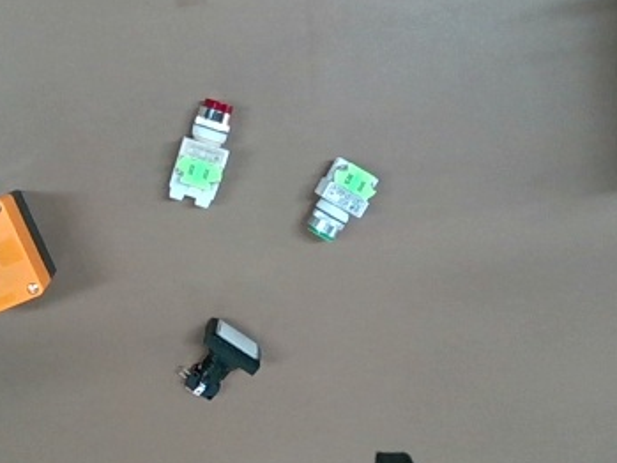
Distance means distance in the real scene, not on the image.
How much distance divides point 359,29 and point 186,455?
1.271ft

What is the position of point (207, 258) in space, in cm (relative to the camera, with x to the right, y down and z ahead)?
(-8.4, 2.3, 56.3)

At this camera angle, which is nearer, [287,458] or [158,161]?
[158,161]

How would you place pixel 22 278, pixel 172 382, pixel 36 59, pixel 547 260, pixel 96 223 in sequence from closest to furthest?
pixel 22 278 < pixel 36 59 < pixel 96 223 < pixel 172 382 < pixel 547 260

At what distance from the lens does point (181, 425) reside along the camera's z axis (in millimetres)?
585

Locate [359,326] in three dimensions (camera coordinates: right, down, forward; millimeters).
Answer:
(42, 81, 601)

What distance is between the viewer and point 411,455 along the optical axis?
0.63m

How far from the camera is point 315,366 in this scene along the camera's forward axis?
0.60m

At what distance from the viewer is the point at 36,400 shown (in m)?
0.56

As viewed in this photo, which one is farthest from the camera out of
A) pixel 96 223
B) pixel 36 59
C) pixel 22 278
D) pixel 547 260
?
pixel 547 260

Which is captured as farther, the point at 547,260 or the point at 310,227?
the point at 547,260

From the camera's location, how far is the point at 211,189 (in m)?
0.53

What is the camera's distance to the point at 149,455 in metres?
0.58

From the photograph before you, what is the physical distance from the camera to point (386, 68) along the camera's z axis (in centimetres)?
56.4

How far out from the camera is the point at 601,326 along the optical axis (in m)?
0.65

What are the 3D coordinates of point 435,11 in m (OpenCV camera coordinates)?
(0.101, -0.178, 0.564)

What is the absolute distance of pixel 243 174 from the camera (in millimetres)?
556

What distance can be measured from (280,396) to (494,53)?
1.111ft

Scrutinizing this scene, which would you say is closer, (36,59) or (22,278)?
(22,278)

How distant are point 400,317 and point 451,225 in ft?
0.29

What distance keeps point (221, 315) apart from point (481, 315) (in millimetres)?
227

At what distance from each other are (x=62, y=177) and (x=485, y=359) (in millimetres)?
396

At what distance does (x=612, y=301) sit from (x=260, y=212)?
0.33 metres
